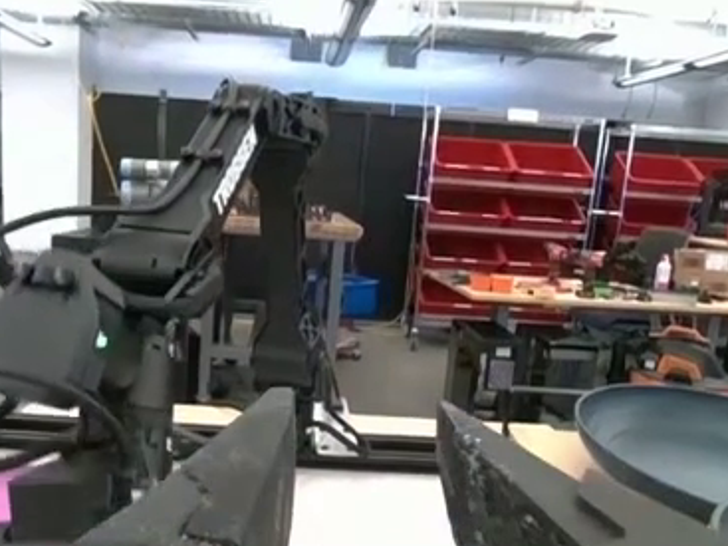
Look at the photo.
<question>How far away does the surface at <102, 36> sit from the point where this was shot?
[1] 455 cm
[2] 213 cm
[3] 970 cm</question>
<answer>[1] 455 cm</answer>
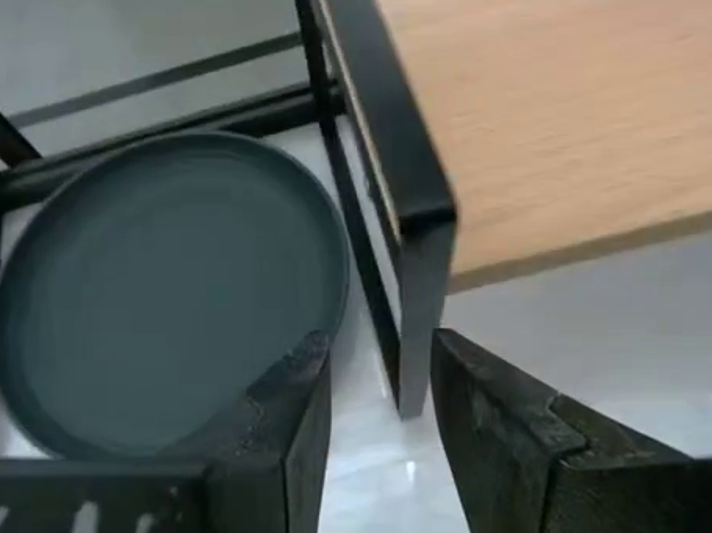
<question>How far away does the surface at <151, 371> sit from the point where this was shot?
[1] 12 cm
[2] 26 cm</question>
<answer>[2] 26 cm</answer>
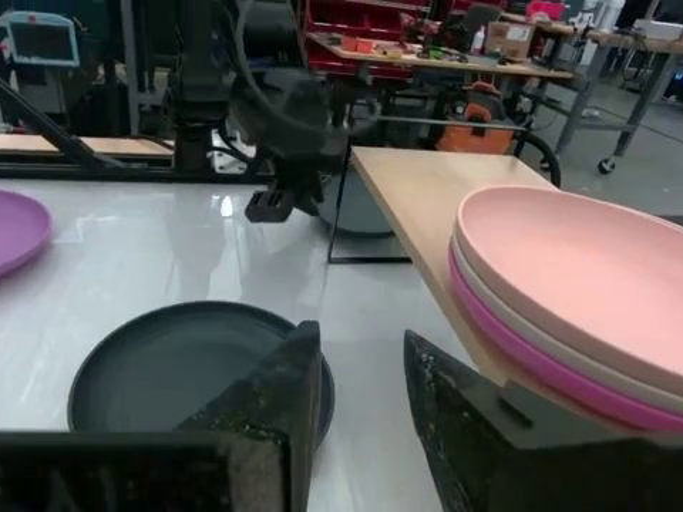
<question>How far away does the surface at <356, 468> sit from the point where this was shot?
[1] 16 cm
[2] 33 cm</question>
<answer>[2] 33 cm</answer>
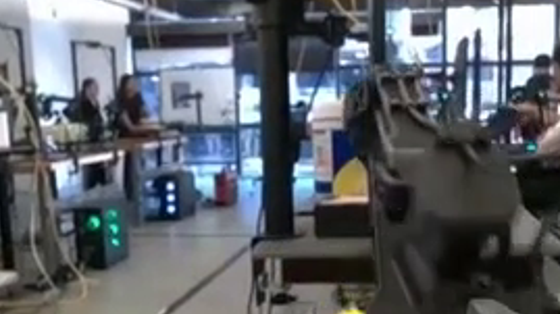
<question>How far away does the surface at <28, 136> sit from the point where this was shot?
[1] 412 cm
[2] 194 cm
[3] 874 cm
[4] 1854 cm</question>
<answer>[1] 412 cm</answer>
